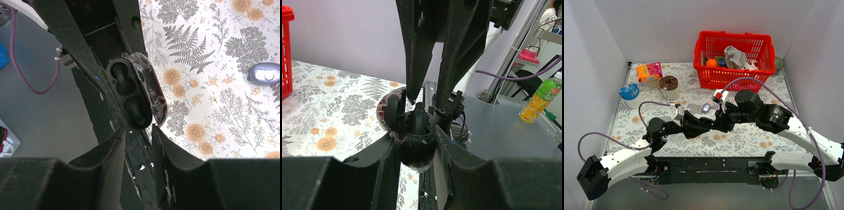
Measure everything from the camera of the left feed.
- What's the depth of the charging case near (129, 94) in this frame?
- approx. 14.8 cm
- what is distance between the point at (259, 31) and the charging case near (129, 94)
- approx. 40.8 cm
- distance from the point at (31, 70) to the point at (105, 163)?
- approx. 60.2 cm
